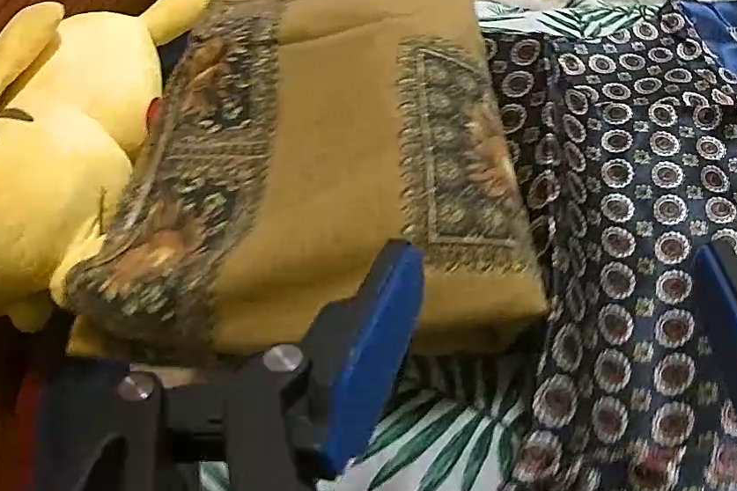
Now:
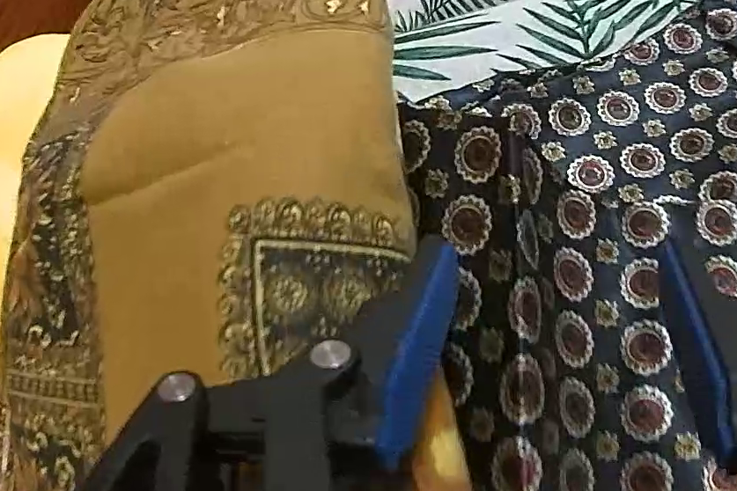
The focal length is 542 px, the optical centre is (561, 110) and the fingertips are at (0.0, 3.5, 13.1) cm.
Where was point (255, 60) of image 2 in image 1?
out of view
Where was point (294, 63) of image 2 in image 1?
out of view
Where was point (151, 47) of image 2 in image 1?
out of view
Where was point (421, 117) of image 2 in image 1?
[490, 36]
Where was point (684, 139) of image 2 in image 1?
[643, 83]
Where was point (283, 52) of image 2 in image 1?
out of view
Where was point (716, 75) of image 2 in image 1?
[665, 51]
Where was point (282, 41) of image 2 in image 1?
out of view
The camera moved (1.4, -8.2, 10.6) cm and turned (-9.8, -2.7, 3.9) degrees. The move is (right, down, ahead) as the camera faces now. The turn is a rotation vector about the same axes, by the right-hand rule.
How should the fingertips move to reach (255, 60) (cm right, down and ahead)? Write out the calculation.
Same point in image 1: out of view, so can't triangulate
Depth by eye ≈ 13.6 cm
Right of the camera ≈ -8.7 cm
Down from the camera ≈ -1.4 cm
Offset = (right, down, depth) - fingertips = (-8.7, -1.4, 13.6) - (0.0, 3.5, 13.1) = (-8.7, -4.9, 0.5) cm
Between the fingers? no
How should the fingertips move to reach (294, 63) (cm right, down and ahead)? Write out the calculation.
Same point in image 1: out of view, so can't triangulate
Depth by eye ≈ 13.7 cm
Right of the camera ≈ -7.4 cm
Down from the camera ≈ -1.3 cm
Offset = (right, down, depth) - fingertips = (-7.4, -1.3, 13.7) - (0.0, 3.5, 13.1) = (-7.4, -4.8, 0.6) cm
Between the fingers? no
